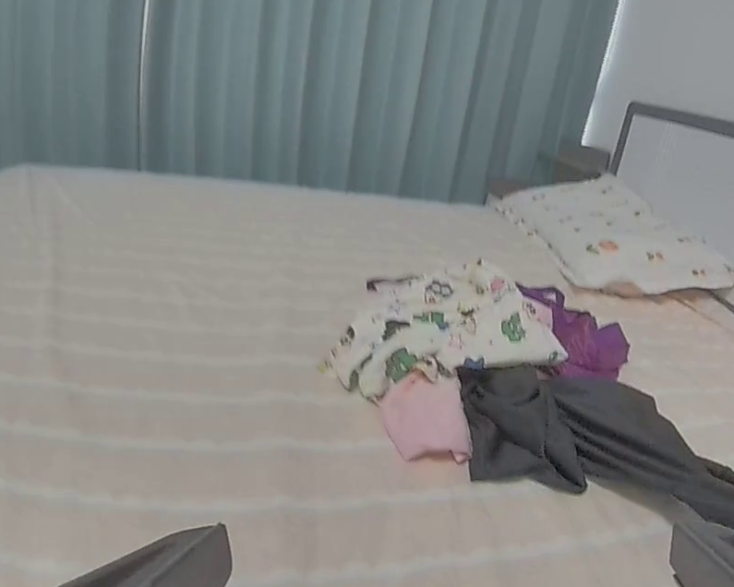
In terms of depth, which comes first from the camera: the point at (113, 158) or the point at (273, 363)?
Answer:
The point at (273, 363) is in front.
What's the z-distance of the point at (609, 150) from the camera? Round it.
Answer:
It's roughly 5 ft from the lens.
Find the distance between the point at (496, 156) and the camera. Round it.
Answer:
The depth is 6 ft.
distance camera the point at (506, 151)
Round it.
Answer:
Somewhere near 6 ft.
